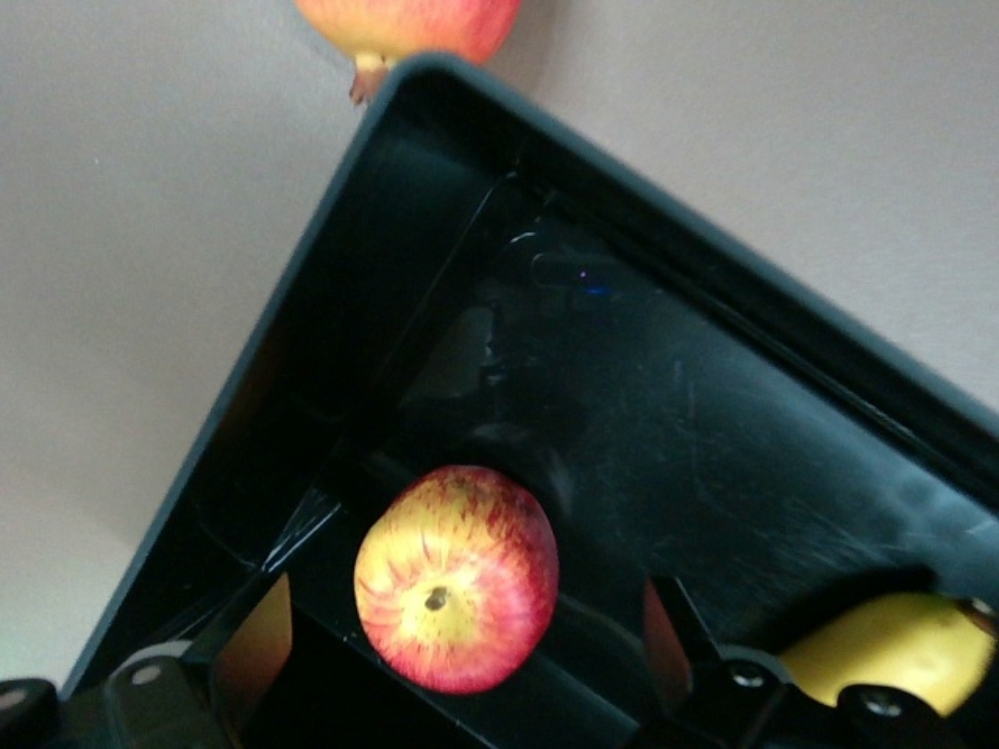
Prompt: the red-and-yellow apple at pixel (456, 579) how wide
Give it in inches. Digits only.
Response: 2.6

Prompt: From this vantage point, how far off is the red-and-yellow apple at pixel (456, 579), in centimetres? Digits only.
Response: 19.1

